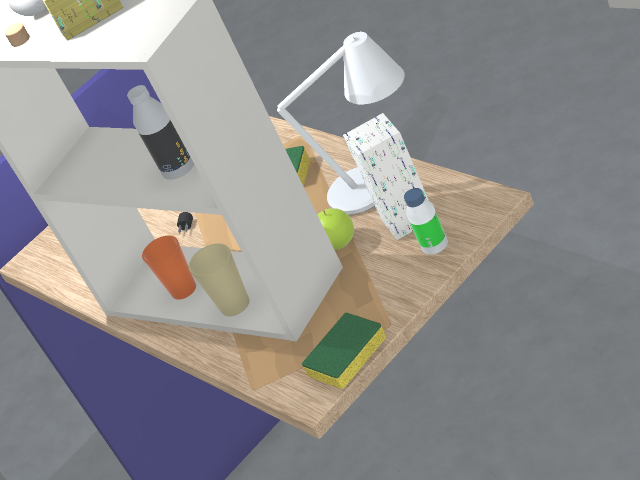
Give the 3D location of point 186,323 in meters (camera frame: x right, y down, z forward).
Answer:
(-0.217, 0.136, 2.482)

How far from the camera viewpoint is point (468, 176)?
8.232ft

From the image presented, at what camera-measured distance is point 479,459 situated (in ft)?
10.261

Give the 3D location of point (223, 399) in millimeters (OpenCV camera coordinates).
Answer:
(-208, 343, 3286)

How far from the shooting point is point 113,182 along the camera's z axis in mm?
2352

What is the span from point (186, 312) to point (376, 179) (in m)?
0.390

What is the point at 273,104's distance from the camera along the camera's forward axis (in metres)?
4.388

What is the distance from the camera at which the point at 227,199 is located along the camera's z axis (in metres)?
2.195

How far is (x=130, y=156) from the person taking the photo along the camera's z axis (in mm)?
2389

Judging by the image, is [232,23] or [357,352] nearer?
[357,352]

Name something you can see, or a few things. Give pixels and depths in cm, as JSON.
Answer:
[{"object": "bottle", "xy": [425, 222], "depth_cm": 235.6}, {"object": "cup", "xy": [220, 278], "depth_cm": 238.3}]

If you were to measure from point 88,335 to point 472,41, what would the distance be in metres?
1.710

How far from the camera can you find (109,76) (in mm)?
2867

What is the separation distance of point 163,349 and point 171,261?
14.3cm

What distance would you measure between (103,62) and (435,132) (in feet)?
6.632

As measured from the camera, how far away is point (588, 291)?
132.65 inches

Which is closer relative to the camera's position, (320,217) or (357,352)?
(357,352)
